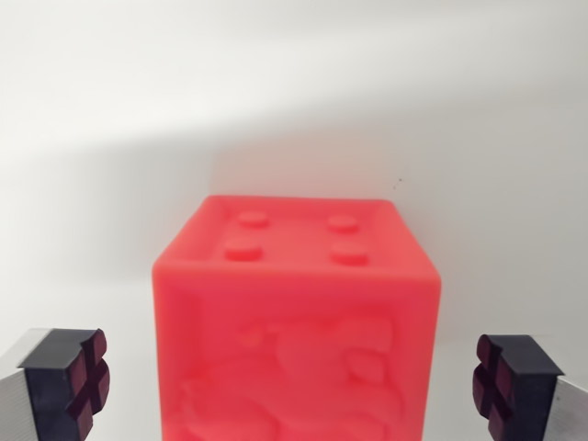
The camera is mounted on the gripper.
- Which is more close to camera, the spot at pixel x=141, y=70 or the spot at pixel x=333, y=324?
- the spot at pixel x=333, y=324
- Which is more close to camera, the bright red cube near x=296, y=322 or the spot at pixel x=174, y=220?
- the bright red cube near x=296, y=322
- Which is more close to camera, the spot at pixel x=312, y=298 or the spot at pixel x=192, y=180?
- the spot at pixel x=312, y=298
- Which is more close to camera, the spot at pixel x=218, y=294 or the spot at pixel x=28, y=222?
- the spot at pixel x=218, y=294
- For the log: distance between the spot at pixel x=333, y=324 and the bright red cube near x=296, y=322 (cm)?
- about 0.7 cm
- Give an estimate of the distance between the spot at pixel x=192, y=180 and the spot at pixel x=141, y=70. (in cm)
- about 3.2 cm
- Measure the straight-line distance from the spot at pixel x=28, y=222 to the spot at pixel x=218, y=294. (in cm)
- about 8.2 cm
